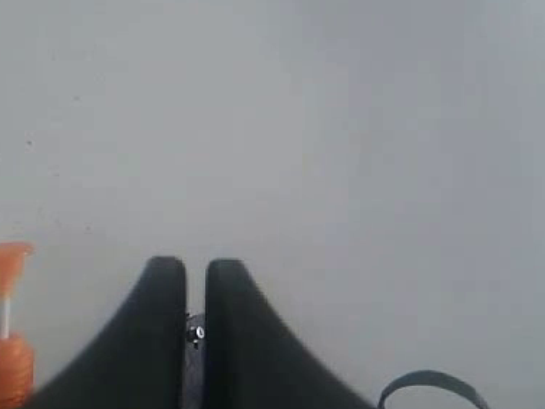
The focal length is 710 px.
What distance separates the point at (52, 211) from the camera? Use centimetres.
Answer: 66.6
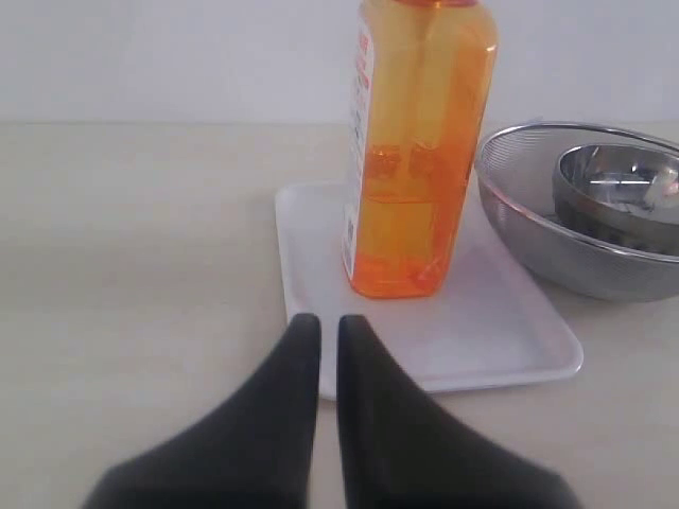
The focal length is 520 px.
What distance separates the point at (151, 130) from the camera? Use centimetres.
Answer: 64.2
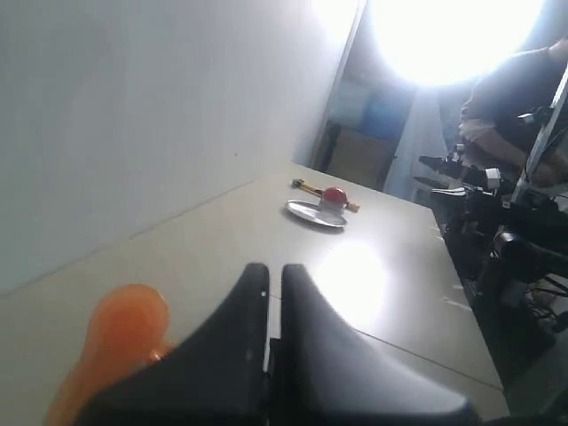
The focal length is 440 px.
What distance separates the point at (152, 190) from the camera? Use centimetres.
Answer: 81.7
